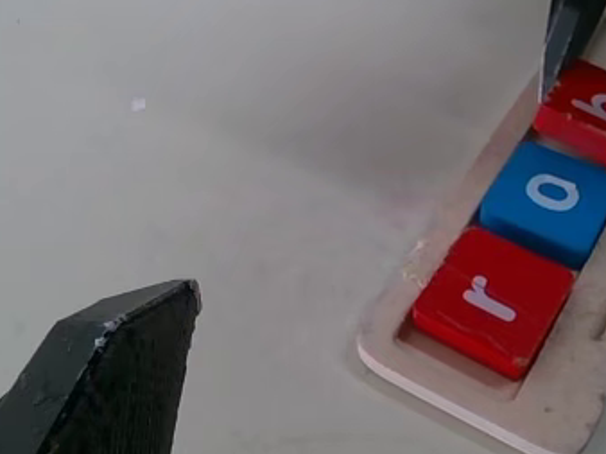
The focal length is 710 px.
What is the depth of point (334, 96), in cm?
23.9
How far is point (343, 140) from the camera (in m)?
0.226
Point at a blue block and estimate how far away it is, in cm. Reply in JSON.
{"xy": [551, 200], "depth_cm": 19.5}
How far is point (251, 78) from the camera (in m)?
0.245
